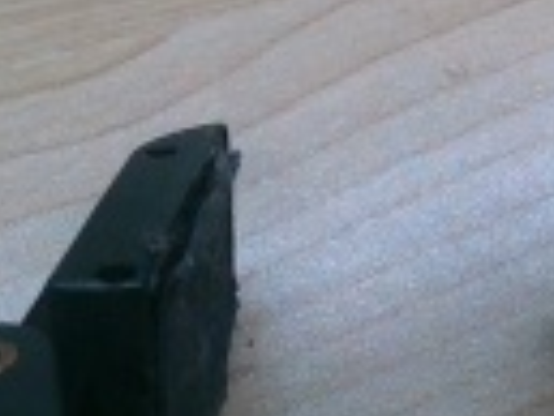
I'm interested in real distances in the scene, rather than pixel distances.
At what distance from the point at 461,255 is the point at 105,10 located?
6.2 centimetres

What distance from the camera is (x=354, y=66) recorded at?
5.13 inches

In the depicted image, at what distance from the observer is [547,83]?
0.13 metres

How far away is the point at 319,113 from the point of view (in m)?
0.13

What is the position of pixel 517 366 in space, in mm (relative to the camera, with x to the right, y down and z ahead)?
(29, 19, 109)

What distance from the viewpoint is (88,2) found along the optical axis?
0.14 meters

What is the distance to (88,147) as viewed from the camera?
0.12m

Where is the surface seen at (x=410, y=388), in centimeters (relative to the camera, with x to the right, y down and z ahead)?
(1.6, 2.1, 10.9)

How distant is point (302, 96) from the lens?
128mm

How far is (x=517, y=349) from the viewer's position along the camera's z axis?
11.0 centimetres

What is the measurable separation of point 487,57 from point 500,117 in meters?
0.01

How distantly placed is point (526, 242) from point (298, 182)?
0.099 ft

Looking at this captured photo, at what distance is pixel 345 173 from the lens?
4.82 inches

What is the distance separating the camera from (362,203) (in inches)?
4.73

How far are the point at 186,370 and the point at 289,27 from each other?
6.8 cm

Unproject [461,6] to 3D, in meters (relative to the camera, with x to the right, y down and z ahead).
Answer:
(0.028, -0.030, 0.136)
